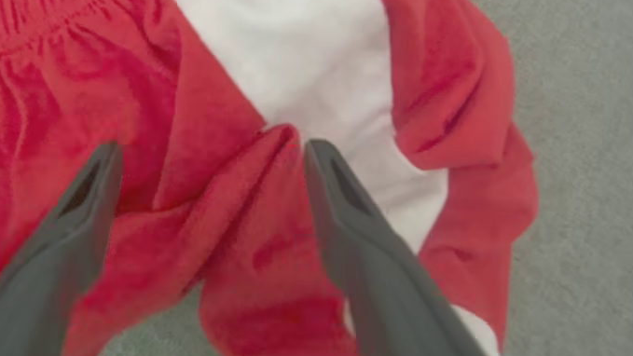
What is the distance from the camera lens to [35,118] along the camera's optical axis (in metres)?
0.12

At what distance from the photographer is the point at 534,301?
0.19 meters

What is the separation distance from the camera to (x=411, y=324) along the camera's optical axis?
0.07 meters

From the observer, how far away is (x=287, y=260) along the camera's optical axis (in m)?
0.12

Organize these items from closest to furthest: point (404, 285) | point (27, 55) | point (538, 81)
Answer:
point (404, 285) < point (27, 55) < point (538, 81)

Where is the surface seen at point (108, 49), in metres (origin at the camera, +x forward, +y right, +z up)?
(0.122, -0.060, 0.038)

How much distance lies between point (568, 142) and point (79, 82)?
0.657 ft

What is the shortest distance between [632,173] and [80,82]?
0.758ft

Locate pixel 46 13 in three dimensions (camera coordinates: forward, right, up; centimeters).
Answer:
(11.8, -7.9, 4.9)

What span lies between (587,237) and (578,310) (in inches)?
1.19

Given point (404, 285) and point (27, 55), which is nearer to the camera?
point (404, 285)

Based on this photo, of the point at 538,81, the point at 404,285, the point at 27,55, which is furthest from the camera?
the point at 538,81

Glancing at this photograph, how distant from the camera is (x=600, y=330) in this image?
19.7cm

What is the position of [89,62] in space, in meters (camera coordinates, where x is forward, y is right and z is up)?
(0.120, -0.066, 0.034)

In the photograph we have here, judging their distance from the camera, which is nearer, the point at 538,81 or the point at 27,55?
the point at 27,55

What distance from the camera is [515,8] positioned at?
238 mm

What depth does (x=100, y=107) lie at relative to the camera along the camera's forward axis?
0.12m

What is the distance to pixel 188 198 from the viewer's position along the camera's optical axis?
0.13 m

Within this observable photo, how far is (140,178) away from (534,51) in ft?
0.63

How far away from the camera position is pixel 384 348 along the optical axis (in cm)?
7.5

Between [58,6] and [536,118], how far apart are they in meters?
0.20
